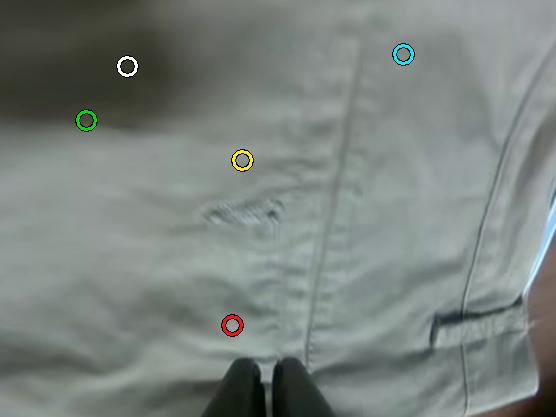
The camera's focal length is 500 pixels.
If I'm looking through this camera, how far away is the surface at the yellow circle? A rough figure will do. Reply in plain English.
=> Measured from the camera, the surface at the yellow circle is 0.16 m away.
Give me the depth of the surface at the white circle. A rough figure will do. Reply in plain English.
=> The z-distance from the camera to the surface at the white circle is 0.13 m.
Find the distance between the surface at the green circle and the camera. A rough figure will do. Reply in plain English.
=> The camera is separated from the surface at the green circle by 0.13 m.
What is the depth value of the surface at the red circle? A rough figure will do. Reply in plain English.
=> The surface at the red circle lies at roughly 0.19 m from the camera.
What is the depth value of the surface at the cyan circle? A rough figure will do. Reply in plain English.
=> The photo places the surface at the cyan circle at a depth of 0.16 m.
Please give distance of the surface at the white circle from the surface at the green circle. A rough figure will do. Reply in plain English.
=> Going straight from the surface at the white circle to the surface at the green circle covers 0.02 m.
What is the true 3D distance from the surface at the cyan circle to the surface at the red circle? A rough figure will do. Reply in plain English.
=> Straight-line distance, the surface at the cyan circle to the surface at the red circle: 0.11 m.
